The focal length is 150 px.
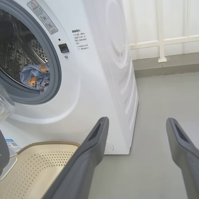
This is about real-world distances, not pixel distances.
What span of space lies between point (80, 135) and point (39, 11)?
39.6 cm

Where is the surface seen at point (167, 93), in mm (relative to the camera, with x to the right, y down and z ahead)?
(410, -35, 817)

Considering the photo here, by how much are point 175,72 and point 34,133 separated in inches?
36.46

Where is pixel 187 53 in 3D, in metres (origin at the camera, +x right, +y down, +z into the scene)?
(0.715, -0.381, 1.051)

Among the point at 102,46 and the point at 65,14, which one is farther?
the point at 102,46

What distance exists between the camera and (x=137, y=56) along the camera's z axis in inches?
45.36

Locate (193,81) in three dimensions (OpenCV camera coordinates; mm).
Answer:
(601, -115, 826)

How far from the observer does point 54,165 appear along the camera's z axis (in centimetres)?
65.9

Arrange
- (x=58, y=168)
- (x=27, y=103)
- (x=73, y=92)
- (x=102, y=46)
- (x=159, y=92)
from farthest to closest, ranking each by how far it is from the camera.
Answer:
(x=159, y=92) > (x=58, y=168) > (x=27, y=103) > (x=73, y=92) > (x=102, y=46)

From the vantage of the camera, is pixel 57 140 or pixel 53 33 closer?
pixel 53 33

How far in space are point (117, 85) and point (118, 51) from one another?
12.2cm

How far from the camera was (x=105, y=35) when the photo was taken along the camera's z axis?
0.40m

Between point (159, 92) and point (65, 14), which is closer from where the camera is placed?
point (65, 14)

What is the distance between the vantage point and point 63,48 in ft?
1.30

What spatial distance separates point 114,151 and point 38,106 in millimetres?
321

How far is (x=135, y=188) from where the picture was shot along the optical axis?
18.43 inches

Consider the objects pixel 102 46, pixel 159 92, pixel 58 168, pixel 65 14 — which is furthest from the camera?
pixel 159 92

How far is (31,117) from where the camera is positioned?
0.60m

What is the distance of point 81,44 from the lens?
1.162 feet

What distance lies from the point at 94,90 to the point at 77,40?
13.5 centimetres

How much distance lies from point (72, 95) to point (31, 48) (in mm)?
372

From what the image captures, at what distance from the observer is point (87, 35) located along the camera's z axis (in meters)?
0.34

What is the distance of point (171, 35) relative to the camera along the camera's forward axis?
0.99 metres
